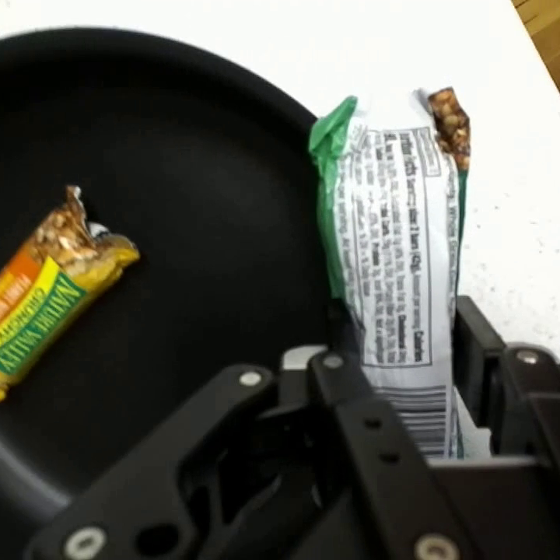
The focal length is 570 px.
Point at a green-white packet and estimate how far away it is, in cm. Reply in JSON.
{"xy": [392, 189], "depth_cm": 14.7}
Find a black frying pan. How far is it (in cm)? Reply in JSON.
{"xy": [112, 111], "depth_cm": 26.7}
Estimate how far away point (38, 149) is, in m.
0.276
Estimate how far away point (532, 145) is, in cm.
26.5
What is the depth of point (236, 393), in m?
0.117
